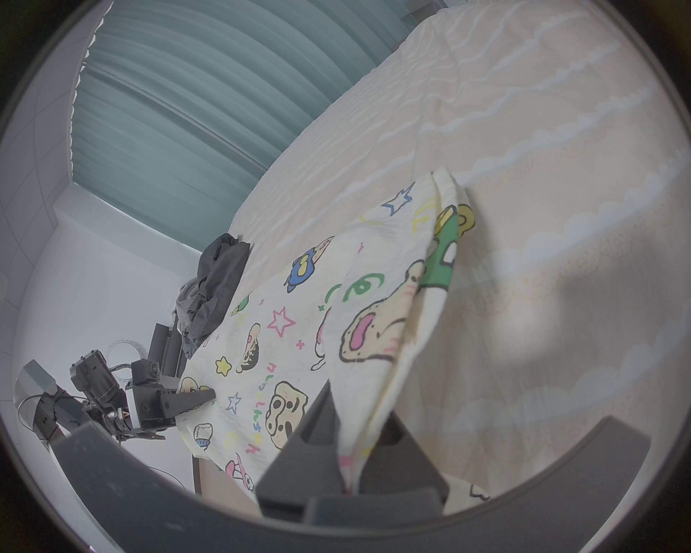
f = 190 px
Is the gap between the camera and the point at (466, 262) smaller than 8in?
yes
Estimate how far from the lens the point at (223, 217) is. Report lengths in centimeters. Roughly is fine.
179
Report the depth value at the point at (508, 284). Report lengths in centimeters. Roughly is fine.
8
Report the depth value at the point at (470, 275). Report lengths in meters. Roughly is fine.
0.10
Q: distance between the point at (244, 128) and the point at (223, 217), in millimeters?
1028
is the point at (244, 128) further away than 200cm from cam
no
